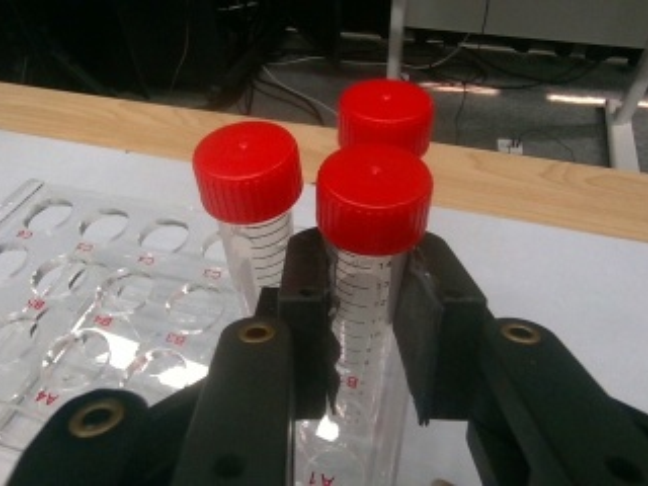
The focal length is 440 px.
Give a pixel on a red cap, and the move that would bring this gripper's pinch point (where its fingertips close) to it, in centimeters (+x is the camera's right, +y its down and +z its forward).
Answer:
[373,197], offset (-0.1, -1.3, -5.0)

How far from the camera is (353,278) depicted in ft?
0.246

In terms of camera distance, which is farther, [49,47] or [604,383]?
[49,47]

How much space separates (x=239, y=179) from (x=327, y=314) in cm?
2.9

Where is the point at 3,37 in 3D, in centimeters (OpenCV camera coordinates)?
(-95.1, -61.0, 128.2)

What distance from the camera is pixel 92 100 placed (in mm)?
412

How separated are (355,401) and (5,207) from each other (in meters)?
0.151

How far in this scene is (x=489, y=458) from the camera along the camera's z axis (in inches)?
2.68

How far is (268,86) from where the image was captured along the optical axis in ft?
5.666

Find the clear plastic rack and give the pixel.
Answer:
(43, 304)

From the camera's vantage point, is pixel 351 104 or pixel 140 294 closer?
pixel 351 104

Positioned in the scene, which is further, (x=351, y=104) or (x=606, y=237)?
(x=606, y=237)

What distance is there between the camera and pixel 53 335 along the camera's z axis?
0.412ft

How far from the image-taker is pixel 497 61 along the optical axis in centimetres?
177.3

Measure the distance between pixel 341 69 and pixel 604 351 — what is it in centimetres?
177.4

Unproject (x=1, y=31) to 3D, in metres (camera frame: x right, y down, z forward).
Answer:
(-0.948, -0.621, 1.269)

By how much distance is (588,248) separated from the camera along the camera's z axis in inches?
9.19

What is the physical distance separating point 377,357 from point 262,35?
1898mm

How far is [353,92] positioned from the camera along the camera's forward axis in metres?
0.082
